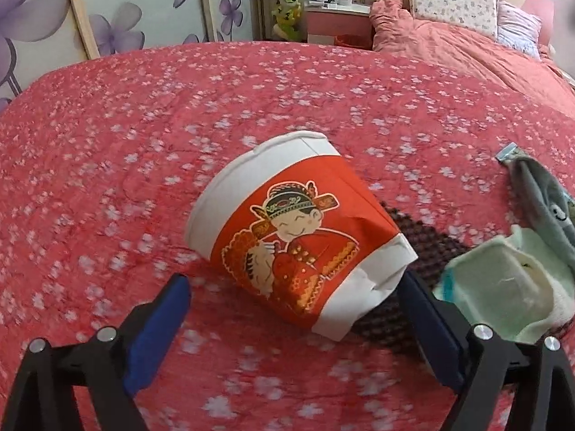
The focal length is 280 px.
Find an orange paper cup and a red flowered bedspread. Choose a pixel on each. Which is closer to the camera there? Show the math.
Orange paper cup: pixel (288, 219), depth ≈ 10.6 cm
Red flowered bedspread: pixel (59, 225), depth ≈ 15.3 cm
Depths: 10.6 < 15.3
Answer: orange paper cup
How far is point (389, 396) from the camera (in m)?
0.100
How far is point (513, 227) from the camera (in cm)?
13.6
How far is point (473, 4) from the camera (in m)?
1.212
